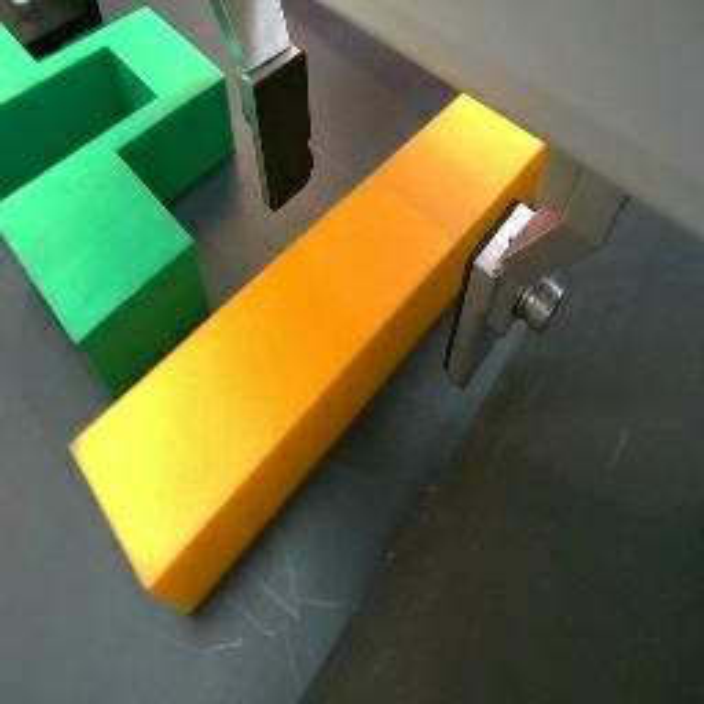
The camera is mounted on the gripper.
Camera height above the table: 14.3 centimetres
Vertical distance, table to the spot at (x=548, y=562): 4.4 centimetres
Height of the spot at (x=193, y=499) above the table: 3.6 centimetres
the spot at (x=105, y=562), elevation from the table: 0.0 centimetres
